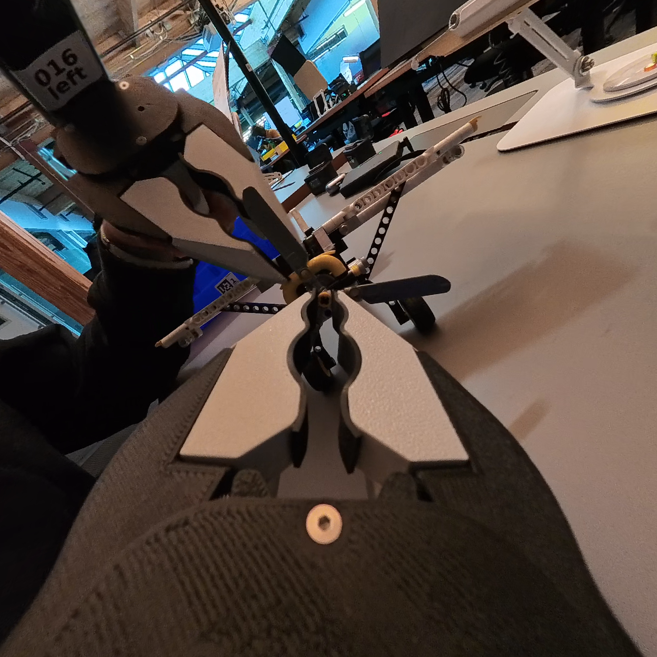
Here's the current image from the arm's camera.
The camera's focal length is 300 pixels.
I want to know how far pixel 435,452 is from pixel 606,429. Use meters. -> Best guess: 0.112 m.
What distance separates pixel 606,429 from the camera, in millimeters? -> Somewhere near 127 mm.
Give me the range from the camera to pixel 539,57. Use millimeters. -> Looks like 1563 mm.
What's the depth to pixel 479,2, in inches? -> Depth: 9.9 in.
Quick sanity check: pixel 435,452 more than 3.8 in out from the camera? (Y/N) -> N
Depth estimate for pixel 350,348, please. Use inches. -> Around 3.9 in.
